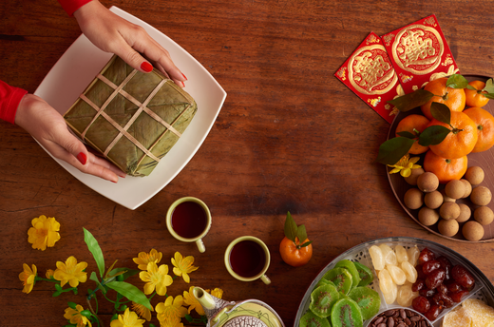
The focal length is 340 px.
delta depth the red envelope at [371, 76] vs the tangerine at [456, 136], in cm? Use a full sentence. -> Relative to the camera, the red envelope at [371, 76] is deeper than the tangerine at [456, 136] by 8.2 cm.
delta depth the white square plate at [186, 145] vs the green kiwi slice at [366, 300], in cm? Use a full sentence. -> Relative to the camera, the white square plate at [186, 145] is deeper than the green kiwi slice at [366, 300] by 6.4 cm.
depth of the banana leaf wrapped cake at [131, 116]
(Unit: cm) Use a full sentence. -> The picture puts the banana leaf wrapped cake at [131, 116] at a depth of 44.0 cm.
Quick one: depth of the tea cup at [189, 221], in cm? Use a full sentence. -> From where the picture was taken, the tea cup at [189, 221] is about 49.1 cm away.
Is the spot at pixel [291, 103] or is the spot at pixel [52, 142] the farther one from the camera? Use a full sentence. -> Of the pair the spot at pixel [291, 103] and the spot at pixel [52, 142], the one farther out is the spot at pixel [291, 103].
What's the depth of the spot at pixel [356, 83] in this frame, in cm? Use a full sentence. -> In camera coordinates, the spot at pixel [356, 83] has a depth of 53.3 cm.
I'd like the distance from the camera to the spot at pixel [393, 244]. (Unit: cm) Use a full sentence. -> The camera sees the spot at pixel [393, 244] at a depth of 47.2 cm.
